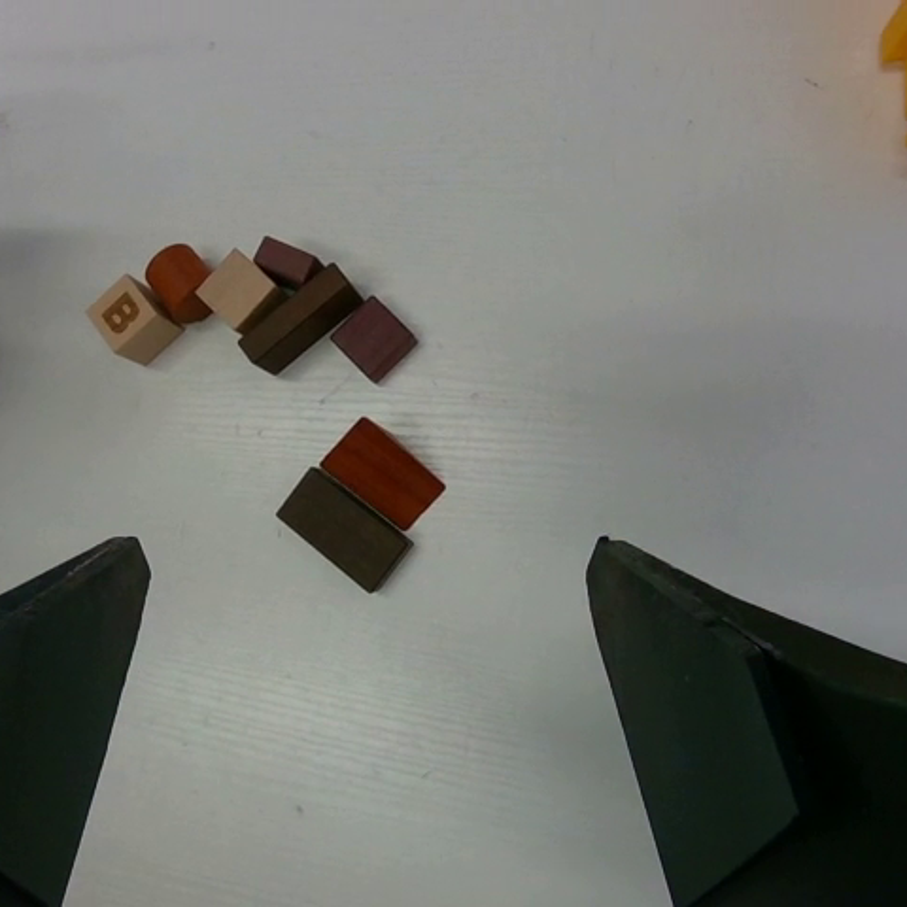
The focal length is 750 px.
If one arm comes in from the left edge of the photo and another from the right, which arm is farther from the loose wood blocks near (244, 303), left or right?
right
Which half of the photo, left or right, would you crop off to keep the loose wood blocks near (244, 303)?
right
